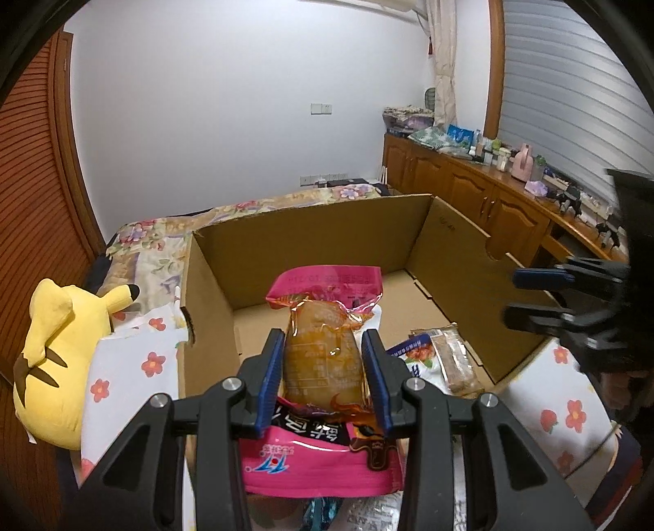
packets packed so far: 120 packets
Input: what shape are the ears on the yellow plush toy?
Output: the ear you can see clearly is long and narrow with a black tip.
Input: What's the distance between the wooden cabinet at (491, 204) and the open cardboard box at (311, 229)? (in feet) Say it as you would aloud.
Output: four feet
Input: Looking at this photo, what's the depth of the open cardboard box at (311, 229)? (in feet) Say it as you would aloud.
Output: one foot
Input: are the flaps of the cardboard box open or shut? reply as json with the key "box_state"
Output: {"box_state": "open"}
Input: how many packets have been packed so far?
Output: 120 packets so far
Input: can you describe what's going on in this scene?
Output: a black gripper with blue pads is reaching towards a packaged food item over a cardboard box holding several packets. a yellow plush toy sits to the left, and there's flowered fabric around the box. behind it are a plain pale wall and a long wooden cabinet with clutter on top, next to a window with blinds.
